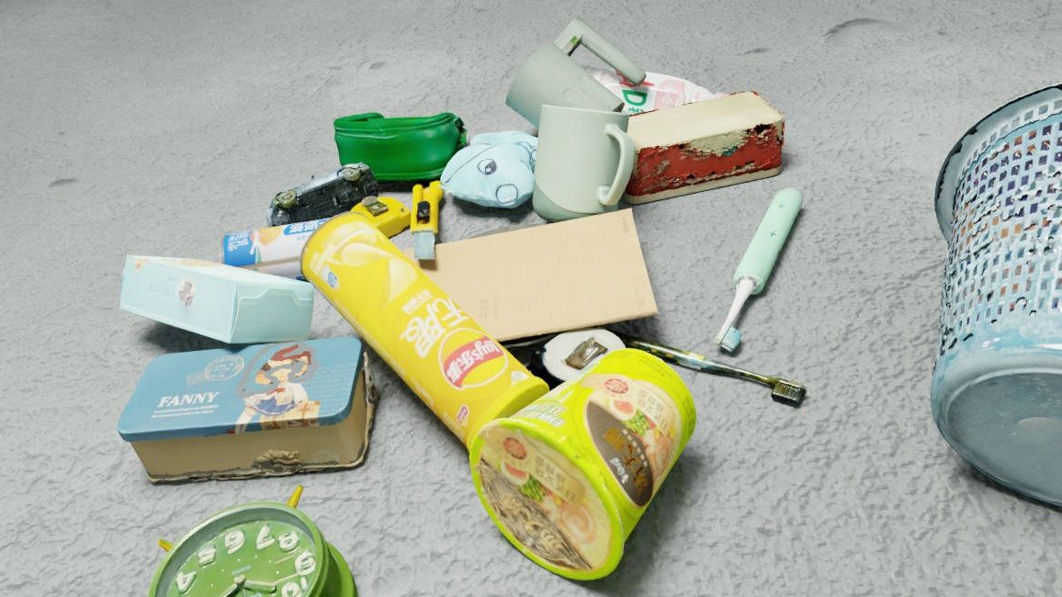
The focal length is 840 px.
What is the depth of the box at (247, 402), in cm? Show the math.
Edges: (117, 425), (377, 400)
Actual span ≈ 19.4 cm
Span in pixels = √((377 - 117)² + (425 - 400)²) = 261 px
Depth = focal length × actual span / span in pixels = 840 × 19.4 / 261 = 62.4 cm
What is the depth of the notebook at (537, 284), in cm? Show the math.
Edges: (424, 273), (638, 233)
Actual span ≈ 18.3 cm
Span in pixels = √((638 - 424)² + (273 - 233)²) = 218 px
Depth = focal length × actual span / span in pixels = 840 × 18.3 / 218 = 70.5 cm
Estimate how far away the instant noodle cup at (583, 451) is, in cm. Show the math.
Edges: (648, 353), (530, 560)
Actual span ≈ 15.1 cm
Span in pixels = √((648 - 530)² + (560 - 353)²) = 238 px
Depth = focal length × actual span / span in pixels = 840 × 15.1 / 238 = 53.3 cm
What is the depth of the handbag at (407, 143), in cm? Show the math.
Edges: (334, 139), (465, 139)
Actual span ≈ 14.5 cm
Span in pixels = 465 - 334 = 131 px
Depth = focal length × actual span / span in pixels = 840 × 14.5 / 131 = 93.0 cm
